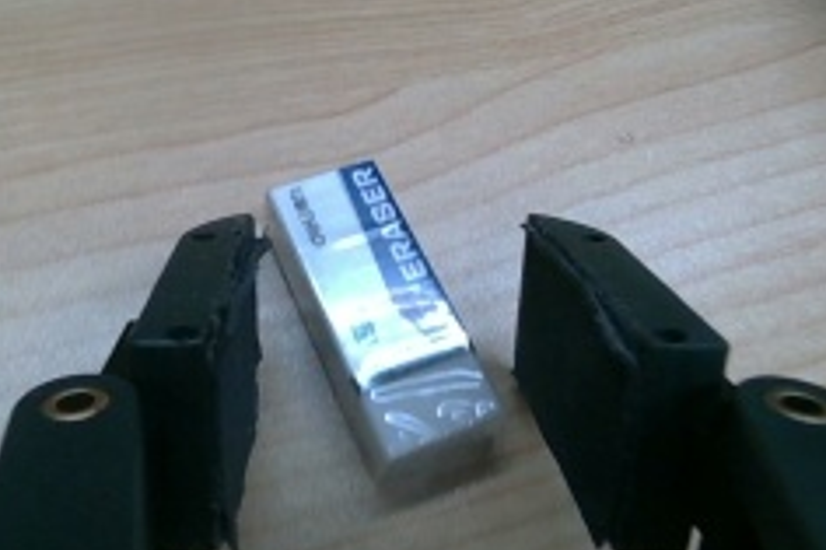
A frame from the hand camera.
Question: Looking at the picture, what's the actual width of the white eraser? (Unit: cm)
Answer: 1.9 centimeters

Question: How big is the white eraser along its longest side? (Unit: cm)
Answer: 4.6 centimeters

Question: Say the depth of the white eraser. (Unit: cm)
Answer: 10.2 centimeters

